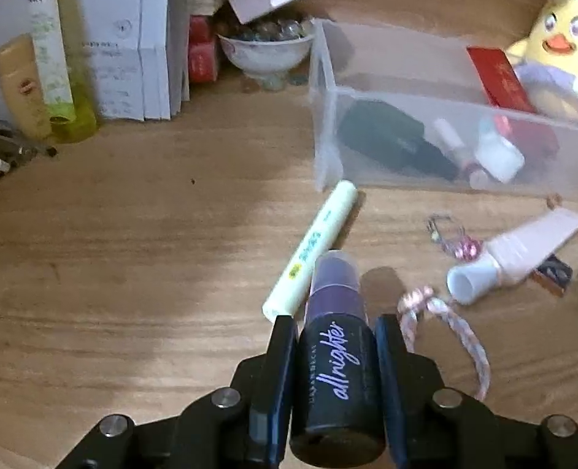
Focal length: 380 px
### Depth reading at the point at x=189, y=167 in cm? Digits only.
27.4

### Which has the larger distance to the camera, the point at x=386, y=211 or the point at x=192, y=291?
point at x=386, y=211

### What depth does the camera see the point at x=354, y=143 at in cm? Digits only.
23.1

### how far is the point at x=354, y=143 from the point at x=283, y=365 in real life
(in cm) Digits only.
17.4

